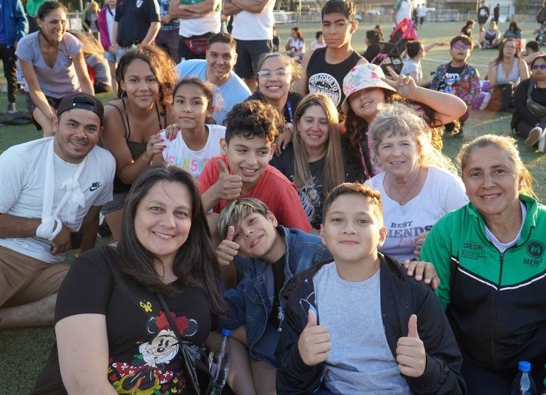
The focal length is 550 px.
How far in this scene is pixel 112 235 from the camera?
16.3 feet

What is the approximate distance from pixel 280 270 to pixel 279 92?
213 cm

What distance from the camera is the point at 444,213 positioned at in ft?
10.6

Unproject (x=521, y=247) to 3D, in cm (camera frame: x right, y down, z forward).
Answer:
(111, 22, 246)

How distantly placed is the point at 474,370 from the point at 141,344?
155 centimetres

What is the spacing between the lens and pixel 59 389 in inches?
88.4

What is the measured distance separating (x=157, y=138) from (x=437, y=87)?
6.09 meters

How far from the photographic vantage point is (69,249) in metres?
3.68

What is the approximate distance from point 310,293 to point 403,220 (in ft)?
3.57

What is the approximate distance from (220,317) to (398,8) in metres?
16.8

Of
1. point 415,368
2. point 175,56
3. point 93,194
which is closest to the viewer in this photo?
point 415,368

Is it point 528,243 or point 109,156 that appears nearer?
point 528,243

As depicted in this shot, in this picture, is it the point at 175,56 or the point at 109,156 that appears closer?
the point at 109,156

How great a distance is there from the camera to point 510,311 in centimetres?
246

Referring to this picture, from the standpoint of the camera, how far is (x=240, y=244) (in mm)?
2996

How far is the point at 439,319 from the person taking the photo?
2252 mm

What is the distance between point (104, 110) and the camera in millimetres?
4180

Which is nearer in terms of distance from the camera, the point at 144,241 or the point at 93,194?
the point at 144,241

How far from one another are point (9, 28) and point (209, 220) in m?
7.57

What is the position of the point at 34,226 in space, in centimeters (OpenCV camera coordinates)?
(-152, 18, 351)

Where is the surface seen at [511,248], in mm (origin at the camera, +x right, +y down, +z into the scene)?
(1072, 230, 2471)

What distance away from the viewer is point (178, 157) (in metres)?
4.22

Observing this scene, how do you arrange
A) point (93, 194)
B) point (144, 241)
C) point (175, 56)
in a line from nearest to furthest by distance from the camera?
point (144, 241) < point (93, 194) < point (175, 56)
